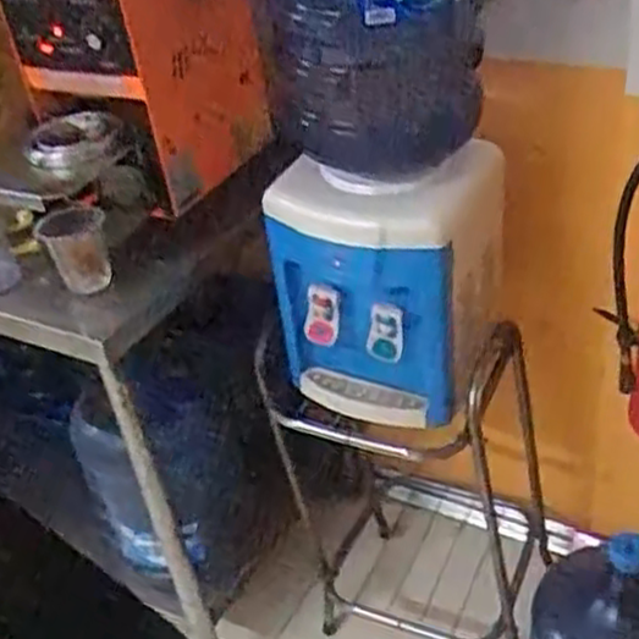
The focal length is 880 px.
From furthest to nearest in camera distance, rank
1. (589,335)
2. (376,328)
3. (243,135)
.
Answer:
1. (589,335)
2. (243,135)
3. (376,328)

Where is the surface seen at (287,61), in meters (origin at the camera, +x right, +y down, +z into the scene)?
(-0.044, -0.360, 1.236)

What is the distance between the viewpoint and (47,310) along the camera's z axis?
126.4 cm

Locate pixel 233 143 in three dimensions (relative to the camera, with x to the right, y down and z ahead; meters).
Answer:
(-0.132, -0.273, 1.381)

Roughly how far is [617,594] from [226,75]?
94.7cm

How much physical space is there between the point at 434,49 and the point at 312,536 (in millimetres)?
874

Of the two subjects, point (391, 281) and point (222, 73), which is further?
point (222, 73)

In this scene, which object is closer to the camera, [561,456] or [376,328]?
[376,328]

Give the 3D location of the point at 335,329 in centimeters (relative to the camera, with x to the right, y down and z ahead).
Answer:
(2.3, 1.4, 127.3)

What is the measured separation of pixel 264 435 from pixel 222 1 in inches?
27.79

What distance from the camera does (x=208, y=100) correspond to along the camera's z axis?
1.363 metres

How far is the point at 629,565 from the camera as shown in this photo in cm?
123.4

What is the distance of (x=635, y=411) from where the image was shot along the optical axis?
1270 millimetres

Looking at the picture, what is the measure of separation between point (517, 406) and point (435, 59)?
0.737m

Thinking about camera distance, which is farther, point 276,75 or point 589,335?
point 589,335

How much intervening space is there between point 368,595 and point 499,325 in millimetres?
739

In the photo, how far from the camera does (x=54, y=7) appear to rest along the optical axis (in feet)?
3.771

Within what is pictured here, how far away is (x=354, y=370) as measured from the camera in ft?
4.503

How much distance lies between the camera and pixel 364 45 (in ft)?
3.601

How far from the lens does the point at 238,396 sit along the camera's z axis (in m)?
1.519

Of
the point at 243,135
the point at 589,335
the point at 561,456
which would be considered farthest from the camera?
the point at 561,456

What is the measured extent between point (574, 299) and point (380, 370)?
41.9 cm

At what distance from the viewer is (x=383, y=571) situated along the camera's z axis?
6.297 feet
